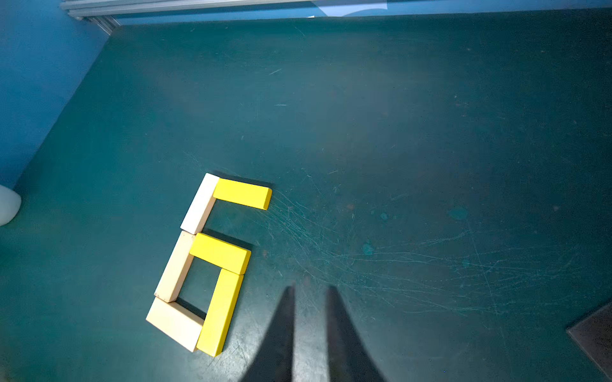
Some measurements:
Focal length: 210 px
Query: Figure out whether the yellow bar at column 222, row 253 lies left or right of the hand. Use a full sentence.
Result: The side of the gripper that the yellow bar at column 222, row 253 is on is the left.
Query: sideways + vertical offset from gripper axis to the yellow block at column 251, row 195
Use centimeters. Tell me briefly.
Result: Move the gripper 8.3 cm left and 7.2 cm down.
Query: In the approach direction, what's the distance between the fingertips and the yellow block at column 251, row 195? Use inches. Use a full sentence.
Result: In the gripper's forward direction, the gap from the tips to the yellow block at column 251, row 195 measures 8.7 in.
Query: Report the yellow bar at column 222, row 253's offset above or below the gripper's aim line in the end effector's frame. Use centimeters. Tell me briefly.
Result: Move the gripper 13.4 cm down.
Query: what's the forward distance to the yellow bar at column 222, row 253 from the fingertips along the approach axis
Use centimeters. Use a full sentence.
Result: Counting only the direction the gripper points, the yellow bar at column 222, row 253 is ahead of the jaw tips by 17.1 cm.
